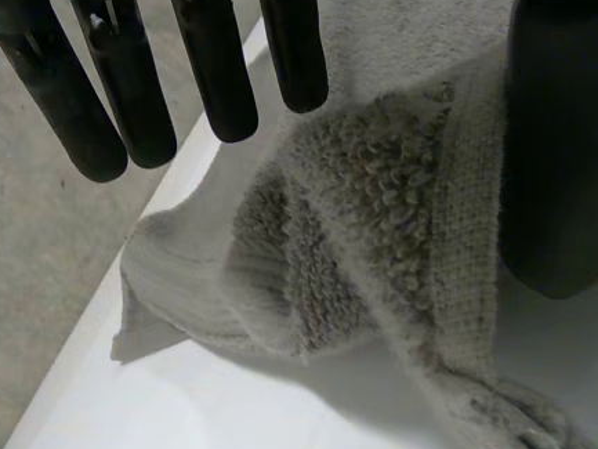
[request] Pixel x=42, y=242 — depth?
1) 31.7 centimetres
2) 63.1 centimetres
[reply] 2) 63.1 centimetres
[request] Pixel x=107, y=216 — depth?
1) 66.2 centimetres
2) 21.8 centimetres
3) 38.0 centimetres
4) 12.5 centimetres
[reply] 1) 66.2 centimetres
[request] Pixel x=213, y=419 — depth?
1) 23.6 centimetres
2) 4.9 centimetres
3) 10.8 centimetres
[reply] 1) 23.6 centimetres
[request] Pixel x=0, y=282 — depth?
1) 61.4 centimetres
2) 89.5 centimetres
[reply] 1) 61.4 centimetres
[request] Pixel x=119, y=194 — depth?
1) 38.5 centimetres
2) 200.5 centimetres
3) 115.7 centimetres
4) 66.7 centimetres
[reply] 4) 66.7 centimetres
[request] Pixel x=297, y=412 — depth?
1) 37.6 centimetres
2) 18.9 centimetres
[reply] 2) 18.9 centimetres
